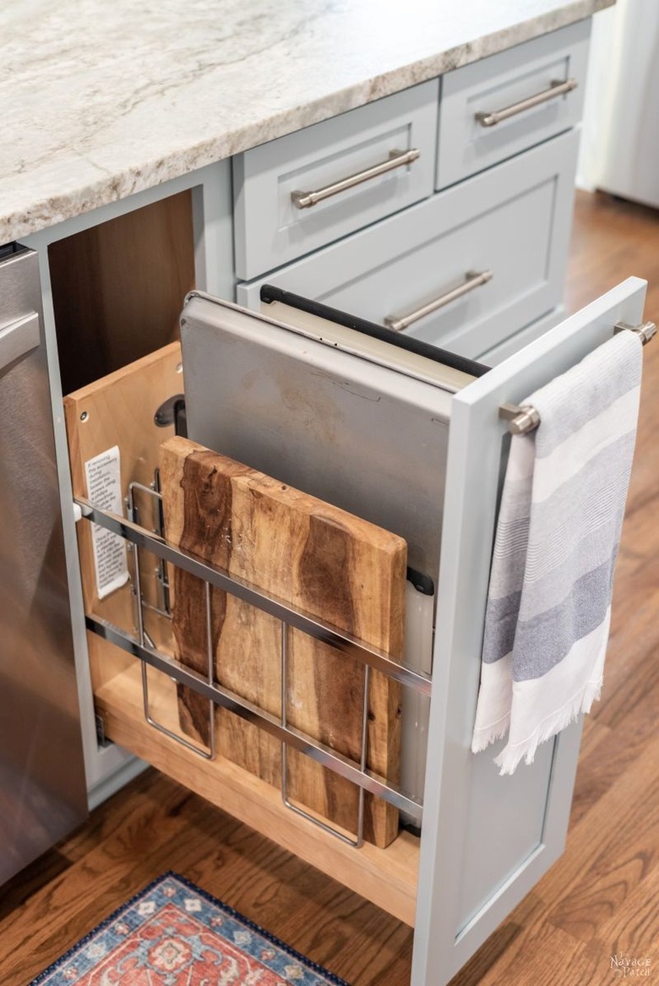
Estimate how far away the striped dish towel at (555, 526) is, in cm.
95.5
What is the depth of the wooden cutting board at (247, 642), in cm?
108.8
